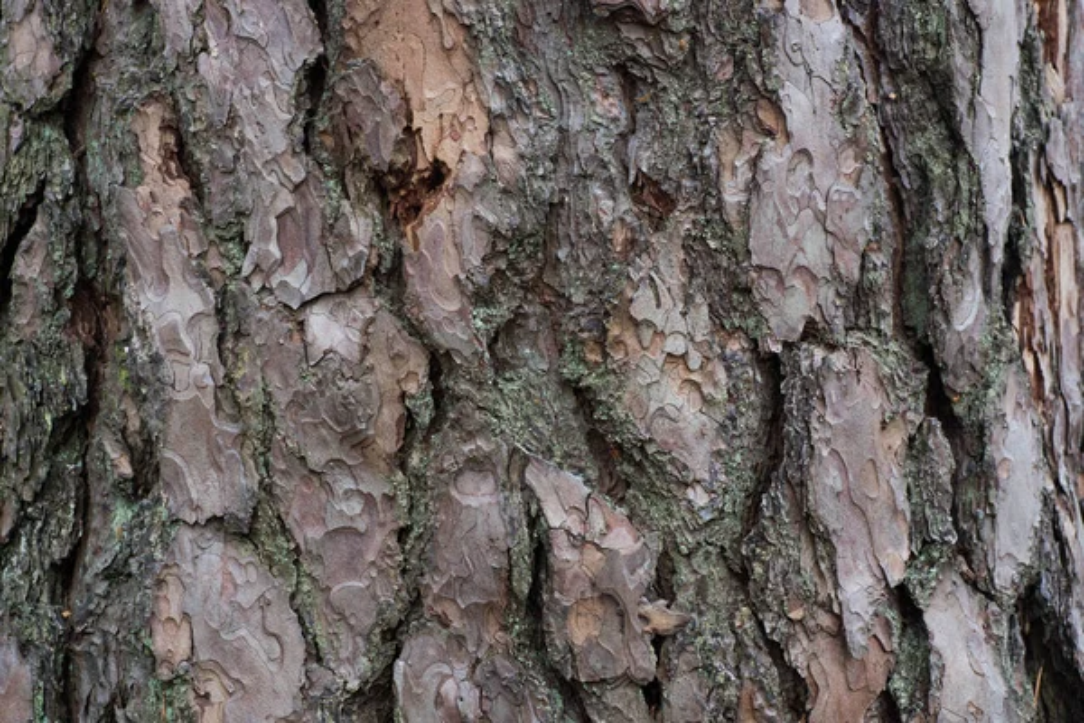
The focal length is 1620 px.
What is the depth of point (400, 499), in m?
0.671
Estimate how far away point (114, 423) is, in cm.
68.5
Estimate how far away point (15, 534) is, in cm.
70.0
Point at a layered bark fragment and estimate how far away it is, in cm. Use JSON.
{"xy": [183, 331], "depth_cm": 67.0}
